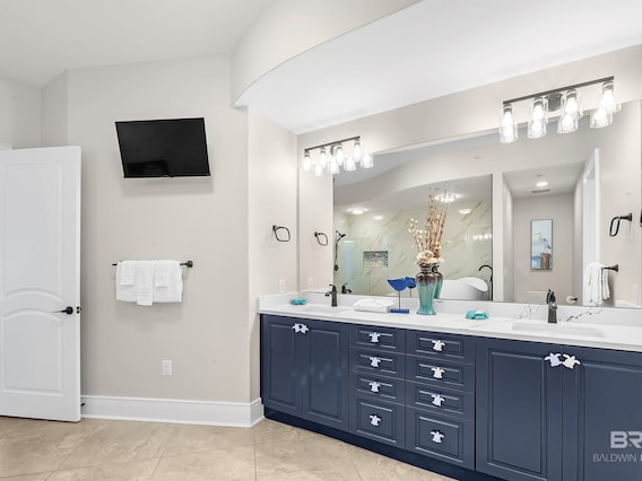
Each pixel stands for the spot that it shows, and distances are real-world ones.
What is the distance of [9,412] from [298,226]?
2833mm

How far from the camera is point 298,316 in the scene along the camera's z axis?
9.33 ft

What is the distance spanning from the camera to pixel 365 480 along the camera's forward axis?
2224 mm

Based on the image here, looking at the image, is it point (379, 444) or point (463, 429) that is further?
point (379, 444)

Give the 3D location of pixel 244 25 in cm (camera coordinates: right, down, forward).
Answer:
(-54, -152, 271)

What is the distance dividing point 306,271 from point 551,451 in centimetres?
224

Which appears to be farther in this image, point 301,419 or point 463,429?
point 301,419

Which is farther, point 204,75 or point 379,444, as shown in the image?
point 204,75

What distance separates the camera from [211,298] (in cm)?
305

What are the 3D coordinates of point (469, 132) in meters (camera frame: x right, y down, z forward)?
(1.06, -0.77, 2.71)

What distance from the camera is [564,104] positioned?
2315 millimetres

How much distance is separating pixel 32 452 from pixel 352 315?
2333 millimetres

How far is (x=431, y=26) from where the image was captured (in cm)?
205

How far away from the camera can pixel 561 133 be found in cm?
241

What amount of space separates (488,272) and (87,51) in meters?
3.48

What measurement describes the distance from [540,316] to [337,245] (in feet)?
5.40

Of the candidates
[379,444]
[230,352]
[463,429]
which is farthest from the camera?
[230,352]

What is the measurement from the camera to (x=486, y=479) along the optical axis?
83.3 inches

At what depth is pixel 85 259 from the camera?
321 centimetres

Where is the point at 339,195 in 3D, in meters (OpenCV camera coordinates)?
(0.17, -0.40, 3.41)

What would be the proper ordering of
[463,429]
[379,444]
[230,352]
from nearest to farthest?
[463,429], [379,444], [230,352]

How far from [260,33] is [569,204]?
7.67 feet

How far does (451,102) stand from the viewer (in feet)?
9.17
